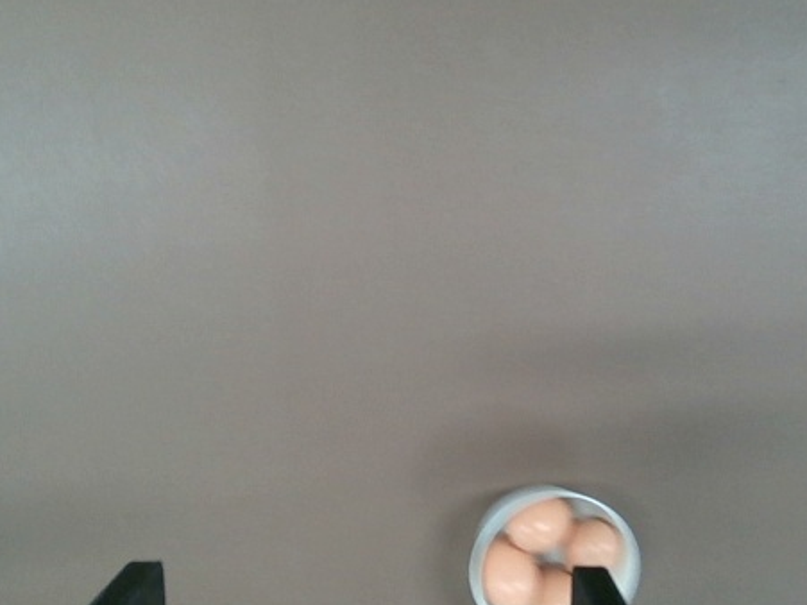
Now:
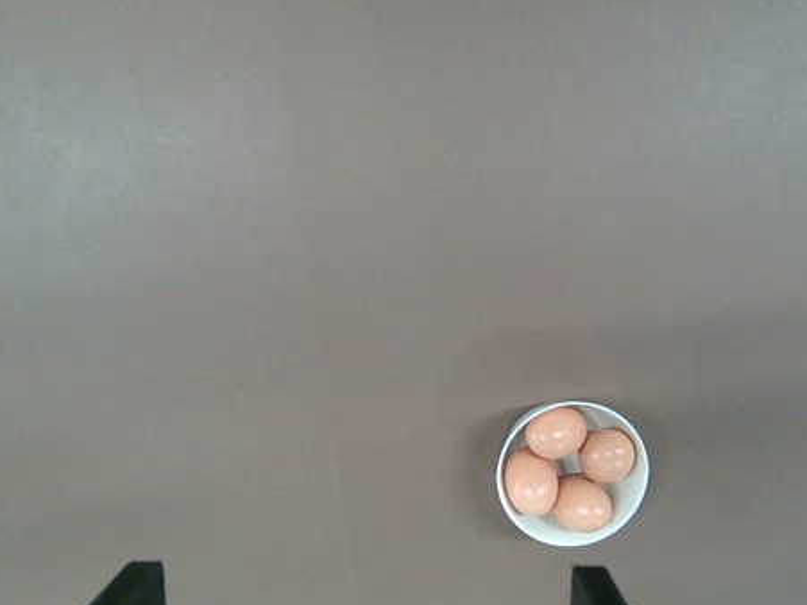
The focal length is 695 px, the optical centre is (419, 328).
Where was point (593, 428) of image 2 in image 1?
[577, 517]
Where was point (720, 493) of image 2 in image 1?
[703, 587]
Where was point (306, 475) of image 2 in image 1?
[261, 557]
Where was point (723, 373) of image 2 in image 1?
[714, 461]
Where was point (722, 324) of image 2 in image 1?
[714, 411]
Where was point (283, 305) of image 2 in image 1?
[246, 369]
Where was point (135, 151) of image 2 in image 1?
[86, 189]
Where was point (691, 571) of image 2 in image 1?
out of view
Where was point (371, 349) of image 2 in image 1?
[341, 422]
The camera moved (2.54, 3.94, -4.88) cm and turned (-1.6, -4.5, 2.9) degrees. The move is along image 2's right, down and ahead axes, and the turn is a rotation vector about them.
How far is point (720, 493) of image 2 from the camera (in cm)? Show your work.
Same point in image 1: (703, 587)
Lens distortion: small
With the camera's turn undone = (703, 587) rotated by (1.6, 4.5, -2.9) degrees = (779, 558)
Parallax in y = 558 - 493 = 65 px
Pixels from centre = 558 - 328 = 230 px
Depth = (focal length * move down - pixels from centre * move ahead) / parallax = (695 * 3.94 - 230 * (-4.88)) / 65 = (2738.3 - (-1122.4)) / 65 = 3860.7 / 65 = 59.4 cm
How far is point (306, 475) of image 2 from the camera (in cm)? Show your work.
Same point in image 1: (261, 557)
Lens distortion: small
With the camera's turn undone = (261, 557) rotated by (1.6, 4.5, -2.9) degrees = (330, 539)
Parallax in y = 539 - 475 = 64 px
Pixels from centre = 539 - 328 = 211 px
Depth = (focal length * move down - pixels from centre * move ahead) / parallax = (695 * 3.94 - 211 * (-4.88)) / 64 = (2738.3 - (-1029.68)) / 64 = 3767.98 / 64 = 58.9 cm
